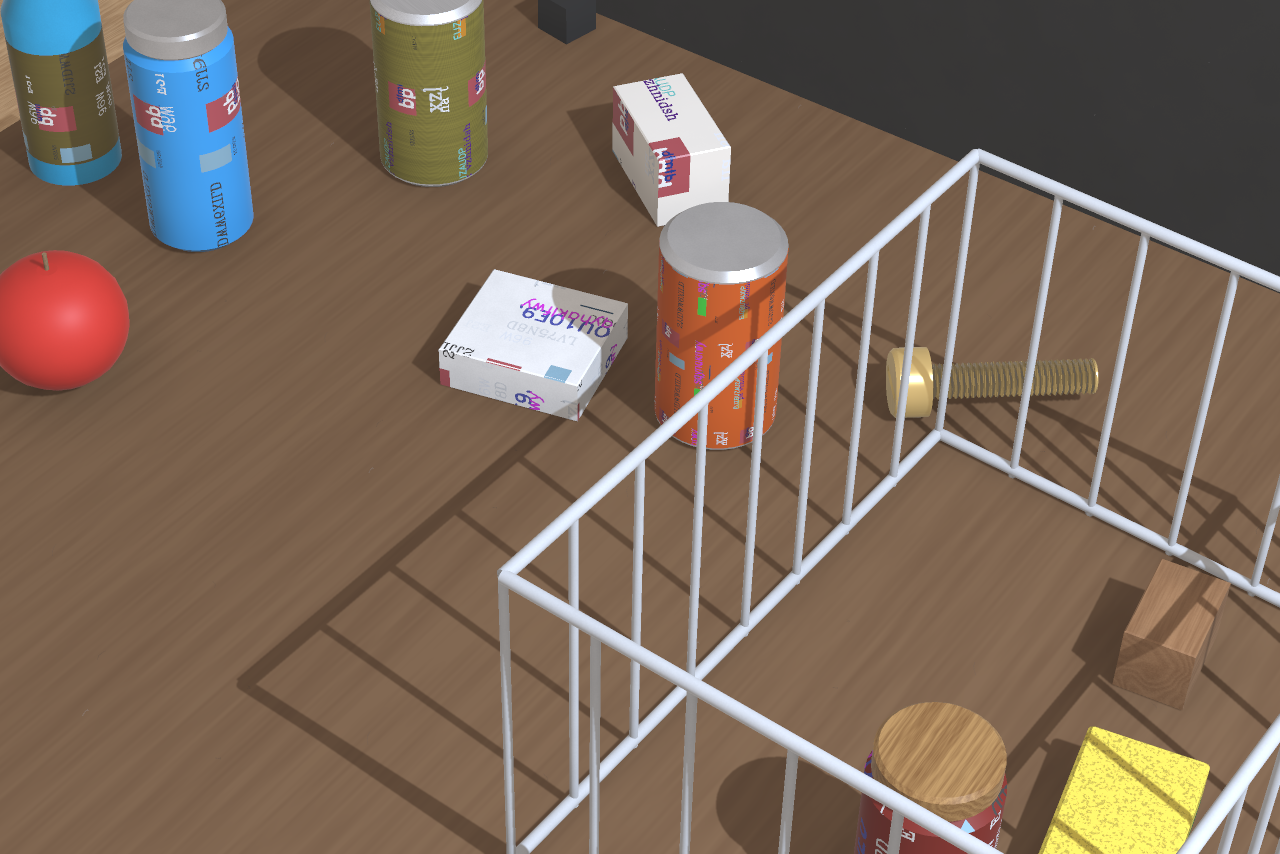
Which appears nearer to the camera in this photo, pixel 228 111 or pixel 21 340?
pixel 21 340

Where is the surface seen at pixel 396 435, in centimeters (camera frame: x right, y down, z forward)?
(-13.1, 0.5, 129.1)

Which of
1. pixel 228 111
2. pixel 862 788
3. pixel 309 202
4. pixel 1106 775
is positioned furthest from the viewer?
pixel 309 202

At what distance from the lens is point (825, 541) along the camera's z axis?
122.7 centimetres

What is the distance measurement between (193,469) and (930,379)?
39.4cm

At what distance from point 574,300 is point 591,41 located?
0.301 metres

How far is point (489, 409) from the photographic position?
1.308m

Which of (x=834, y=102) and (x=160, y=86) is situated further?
(x=834, y=102)

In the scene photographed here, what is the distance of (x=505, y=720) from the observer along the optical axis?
101.0 cm

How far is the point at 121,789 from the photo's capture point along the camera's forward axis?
1.110 meters

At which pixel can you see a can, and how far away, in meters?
(718, 315), 1.218 meters

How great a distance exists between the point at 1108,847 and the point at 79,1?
0.754 metres

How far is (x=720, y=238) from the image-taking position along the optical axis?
1224 mm

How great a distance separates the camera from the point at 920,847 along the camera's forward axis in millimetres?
993

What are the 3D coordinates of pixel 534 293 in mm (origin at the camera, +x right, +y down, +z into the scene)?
(-59, -74, 1340)

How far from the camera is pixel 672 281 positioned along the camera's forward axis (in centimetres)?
122.0

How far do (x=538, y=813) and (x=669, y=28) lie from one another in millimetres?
974

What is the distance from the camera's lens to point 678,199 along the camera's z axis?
4.661 feet
